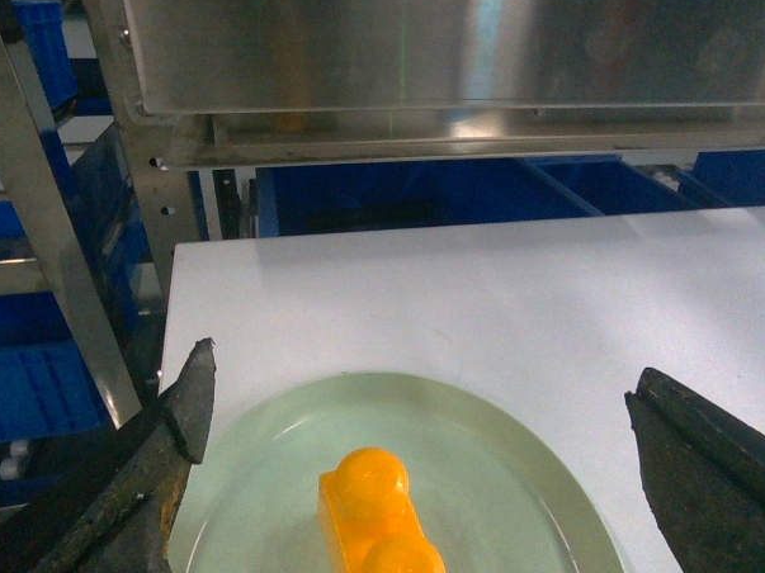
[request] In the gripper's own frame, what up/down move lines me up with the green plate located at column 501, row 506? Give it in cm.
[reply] 13.6cm down.
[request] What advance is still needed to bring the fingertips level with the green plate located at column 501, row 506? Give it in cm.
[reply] Around 7.1cm.
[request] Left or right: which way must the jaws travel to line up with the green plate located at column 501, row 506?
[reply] Right.
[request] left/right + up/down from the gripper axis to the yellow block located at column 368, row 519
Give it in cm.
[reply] 0.9cm to the left, then 8.7cm down.
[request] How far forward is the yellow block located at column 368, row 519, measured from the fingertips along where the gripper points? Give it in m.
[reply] Around 0.032m.
